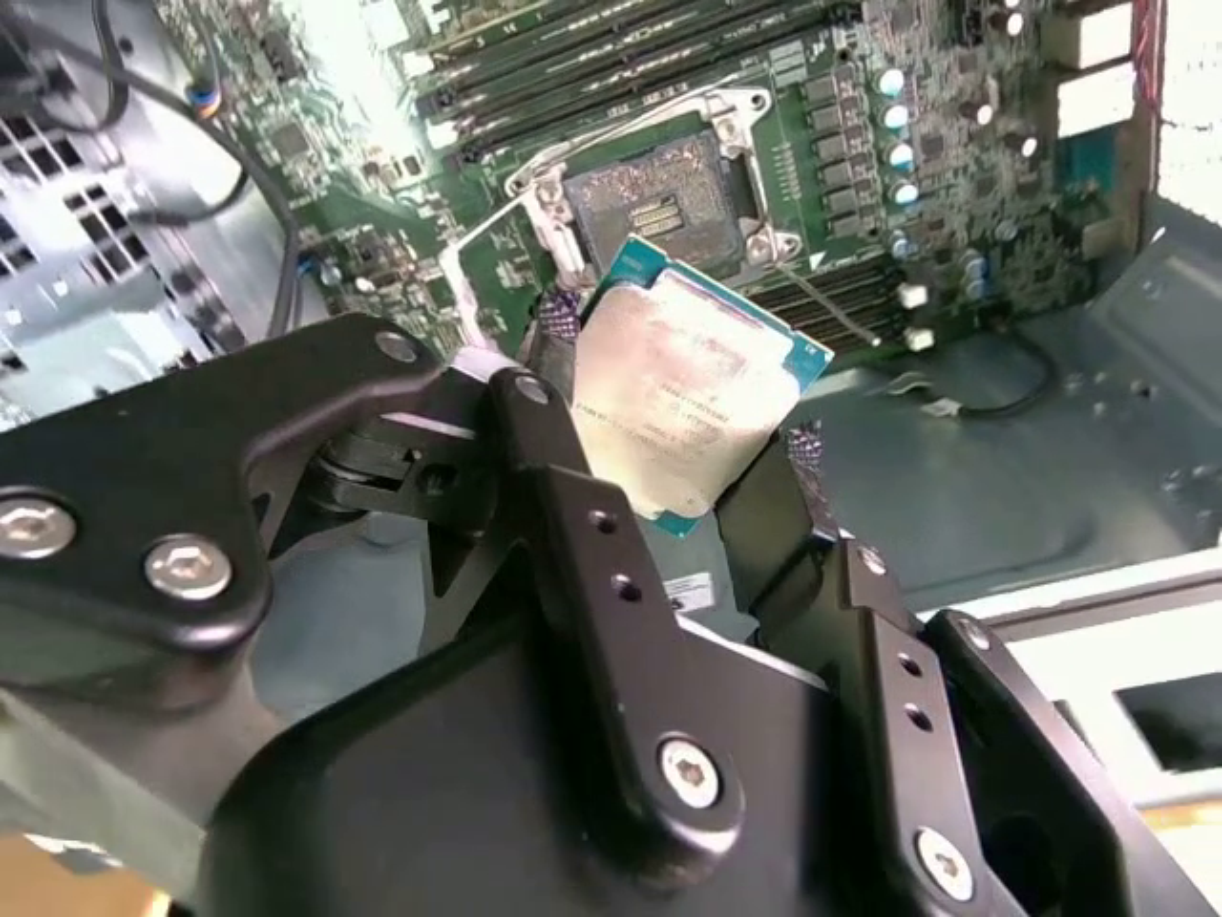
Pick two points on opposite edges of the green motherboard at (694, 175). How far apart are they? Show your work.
Actual size ≈ 30.8 cm
Edge pixels: (279, 175), (1104, 175)
Apparent size = 1104 - 279 = 825 px
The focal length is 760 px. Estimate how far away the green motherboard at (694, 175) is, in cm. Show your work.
Depth = focal length * actual size / apparent size = 760 * 30.8 / 825 = 28.4 cm
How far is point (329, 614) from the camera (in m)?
0.32
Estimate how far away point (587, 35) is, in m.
0.26
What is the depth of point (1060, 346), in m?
0.29
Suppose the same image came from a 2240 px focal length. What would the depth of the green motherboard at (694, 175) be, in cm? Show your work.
Depth = focal length * actual size / apparent size = 2240 * 30.8 / 825 = 83.6 cm
